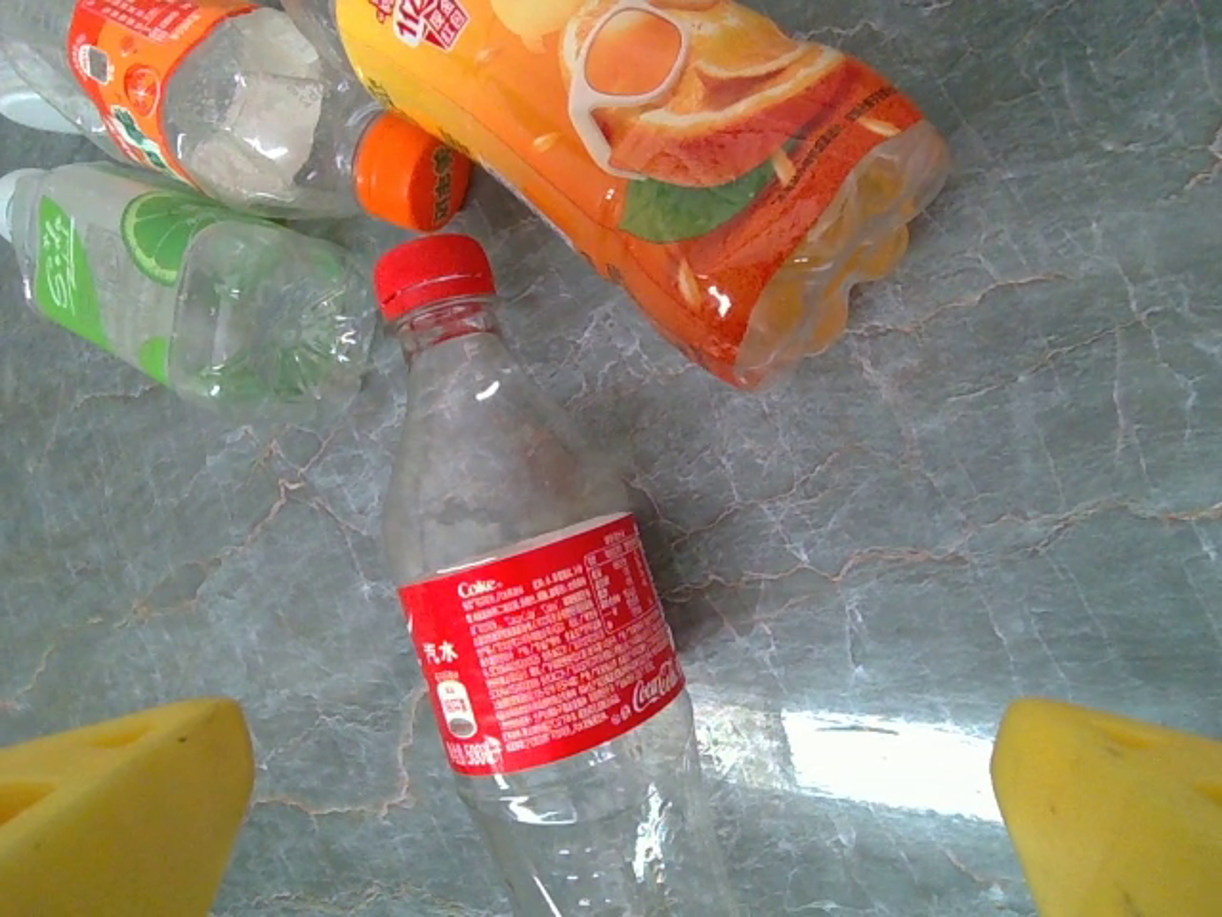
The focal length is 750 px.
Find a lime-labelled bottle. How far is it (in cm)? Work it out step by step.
Pixel: (239, 310)
Edge pixels: (145, 371), (211, 200)
Size in the image = sqrt((211 - 145)^2 + (371 - 200)^2) = 183 px
Actual size: about 5.4 cm
Distance from the camera = focal length * actual size / size in the image = 750 * 5.4 / 183 = 22.1 cm
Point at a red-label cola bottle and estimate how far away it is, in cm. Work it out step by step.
Pixel: (541, 635)
Edge pixels: (408, 625), (643, 557)
Size in the image = sqrt((643 - 408)^2 + (625 - 557)^2) = 245 px
Actual size: about 5.7 cm
Distance from the camera = focal length * actual size / size in the image = 750 * 5.7 / 245 = 17.4 cm
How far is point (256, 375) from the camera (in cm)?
21.2
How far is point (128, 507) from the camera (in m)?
0.333
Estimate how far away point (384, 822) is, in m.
0.275
